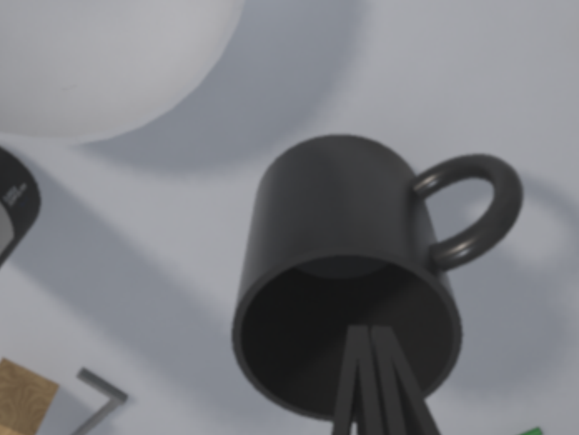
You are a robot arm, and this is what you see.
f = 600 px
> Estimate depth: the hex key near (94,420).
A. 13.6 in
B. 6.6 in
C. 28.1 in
A.
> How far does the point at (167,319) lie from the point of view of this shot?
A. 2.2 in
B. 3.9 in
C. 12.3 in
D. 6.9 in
C.
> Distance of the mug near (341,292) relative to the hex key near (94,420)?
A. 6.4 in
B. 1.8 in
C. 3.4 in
A.
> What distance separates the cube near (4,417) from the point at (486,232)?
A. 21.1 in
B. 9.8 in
B.
